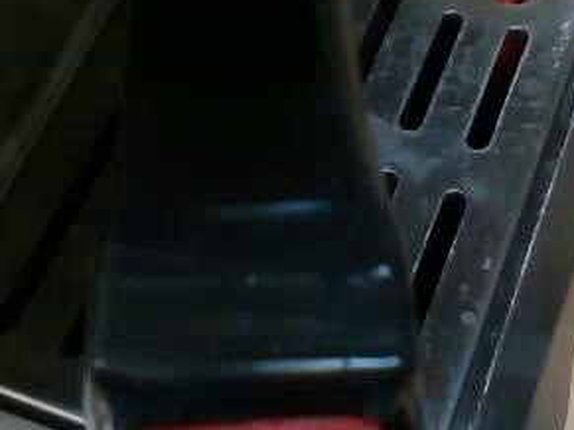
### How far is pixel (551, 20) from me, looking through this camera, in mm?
292

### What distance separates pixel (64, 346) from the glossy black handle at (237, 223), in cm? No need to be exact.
15

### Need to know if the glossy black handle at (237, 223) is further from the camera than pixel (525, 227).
No.

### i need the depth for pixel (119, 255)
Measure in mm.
95

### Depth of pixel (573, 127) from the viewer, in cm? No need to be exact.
28

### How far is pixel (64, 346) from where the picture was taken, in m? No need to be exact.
0.24

